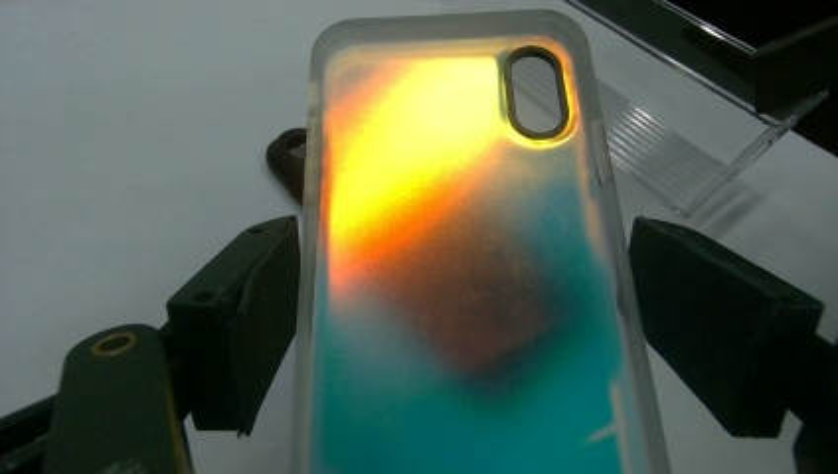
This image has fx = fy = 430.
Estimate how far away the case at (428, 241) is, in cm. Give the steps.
Actual size ~ 6.4 cm
Endpoints: (303, 241), (623, 241)
Size in the image = 623 - 303 = 320 px
Depth = focal length * actual size / size in the image = 430 * 6.4 / 320 = 8.6 cm
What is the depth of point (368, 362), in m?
0.079
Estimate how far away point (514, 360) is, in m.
0.079
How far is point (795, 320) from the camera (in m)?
0.063
